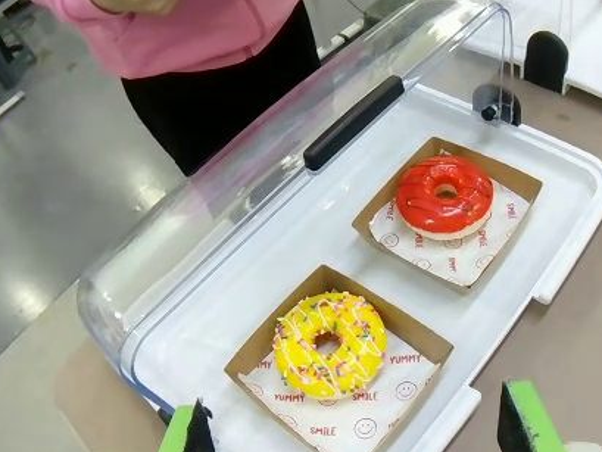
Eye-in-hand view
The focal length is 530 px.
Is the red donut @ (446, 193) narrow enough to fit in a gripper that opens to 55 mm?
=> no
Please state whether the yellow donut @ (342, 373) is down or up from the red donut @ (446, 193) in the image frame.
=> down
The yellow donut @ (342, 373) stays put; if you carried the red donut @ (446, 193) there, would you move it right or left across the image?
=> left
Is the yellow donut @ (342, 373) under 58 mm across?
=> no
